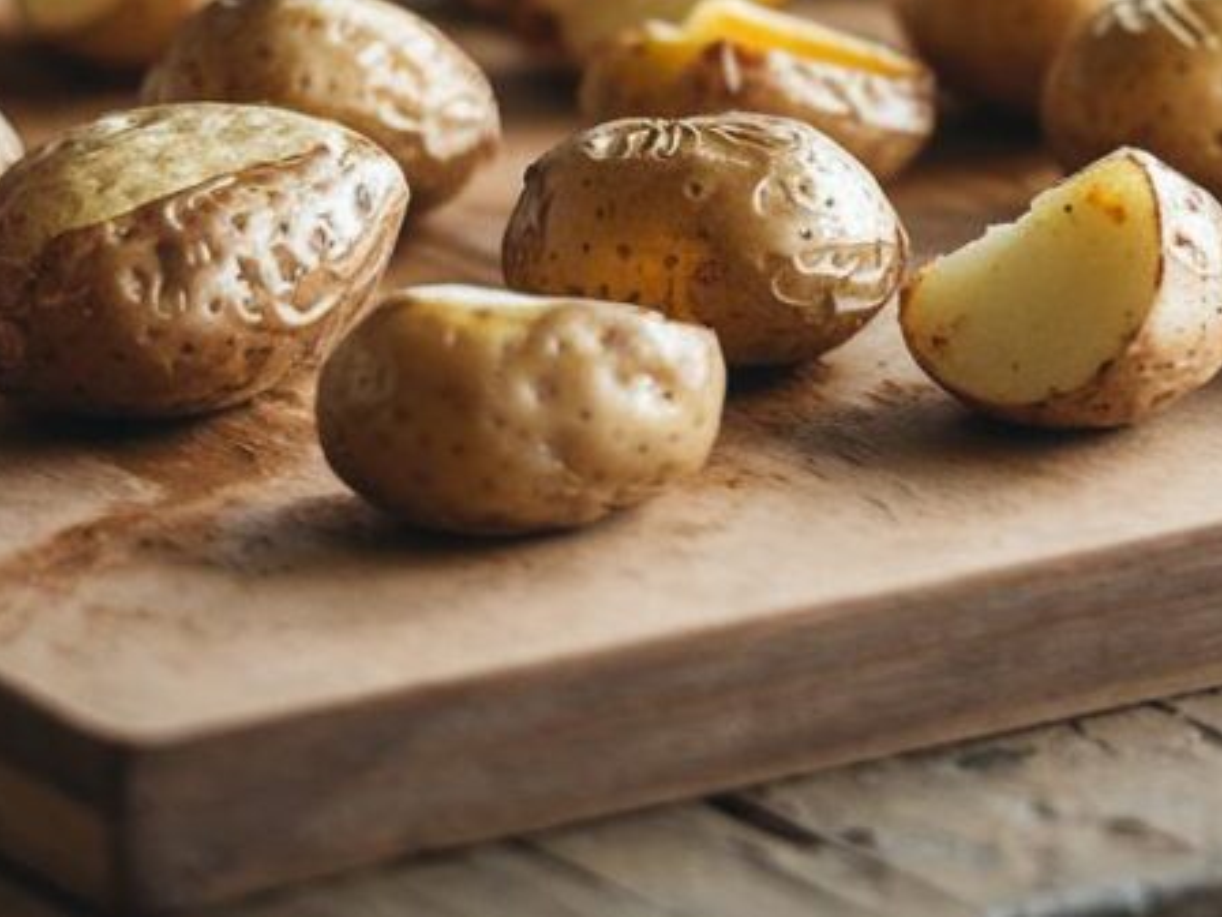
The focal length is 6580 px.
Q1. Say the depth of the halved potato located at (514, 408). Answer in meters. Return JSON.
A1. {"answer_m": 0.920}

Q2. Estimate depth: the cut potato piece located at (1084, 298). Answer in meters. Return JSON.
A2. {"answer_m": 0.966}

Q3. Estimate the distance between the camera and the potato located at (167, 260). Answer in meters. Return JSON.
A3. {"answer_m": 0.954}

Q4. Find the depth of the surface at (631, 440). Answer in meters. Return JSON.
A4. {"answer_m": 0.927}

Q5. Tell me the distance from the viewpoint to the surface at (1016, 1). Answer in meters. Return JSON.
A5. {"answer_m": 1.104}

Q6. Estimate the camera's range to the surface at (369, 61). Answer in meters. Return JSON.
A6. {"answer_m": 1.046}

